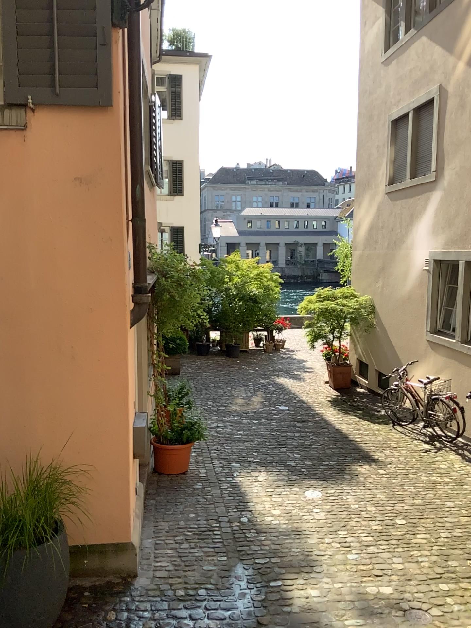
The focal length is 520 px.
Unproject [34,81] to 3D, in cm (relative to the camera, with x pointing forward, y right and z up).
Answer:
(360, -140, 160)

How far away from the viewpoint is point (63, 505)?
3.96 metres

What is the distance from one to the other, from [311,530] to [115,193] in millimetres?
3415

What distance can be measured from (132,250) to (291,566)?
2842 millimetres

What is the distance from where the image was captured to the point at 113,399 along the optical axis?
3.94 metres

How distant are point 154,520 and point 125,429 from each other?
1.35 metres

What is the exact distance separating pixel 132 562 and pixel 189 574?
45cm

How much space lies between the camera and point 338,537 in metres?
4.66

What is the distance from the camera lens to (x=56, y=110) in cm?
367

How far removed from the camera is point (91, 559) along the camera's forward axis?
403cm

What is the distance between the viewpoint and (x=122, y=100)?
3754mm

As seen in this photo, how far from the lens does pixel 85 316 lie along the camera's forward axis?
3834mm

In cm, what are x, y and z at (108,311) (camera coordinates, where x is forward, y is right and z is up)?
(386, -95, 0)

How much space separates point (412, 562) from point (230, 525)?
5.27 feet

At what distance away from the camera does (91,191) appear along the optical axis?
3730mm

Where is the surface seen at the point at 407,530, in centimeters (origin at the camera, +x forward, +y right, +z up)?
(481, 158, -201)

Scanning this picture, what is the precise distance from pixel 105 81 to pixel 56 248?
1216 millimetres

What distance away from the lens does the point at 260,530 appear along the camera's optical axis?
478cm
